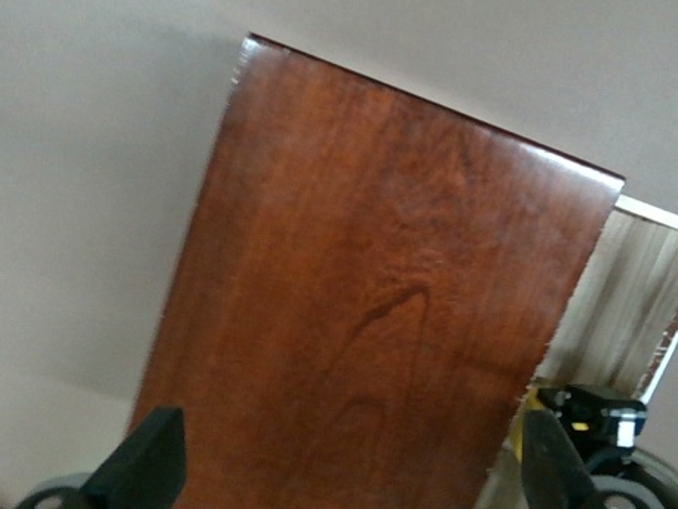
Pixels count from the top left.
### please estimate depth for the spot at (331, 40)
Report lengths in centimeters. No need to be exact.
That's 54 cm.

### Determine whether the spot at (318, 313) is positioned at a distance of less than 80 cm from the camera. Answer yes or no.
yes

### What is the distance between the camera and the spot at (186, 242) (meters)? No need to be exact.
Roughly 0.38 m from the viewpoint.

